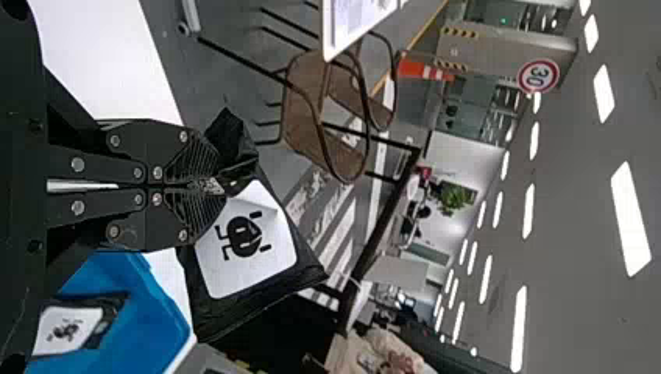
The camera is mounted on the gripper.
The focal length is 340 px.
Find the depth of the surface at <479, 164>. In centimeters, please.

998.9 cm.

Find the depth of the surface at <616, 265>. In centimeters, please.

296.2 cm.

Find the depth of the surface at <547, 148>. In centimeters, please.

635.8 cm.

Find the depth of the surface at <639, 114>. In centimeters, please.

341.7 cm.

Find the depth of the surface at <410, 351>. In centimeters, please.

153.3 cm.

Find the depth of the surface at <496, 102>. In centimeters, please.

968.6 cm.

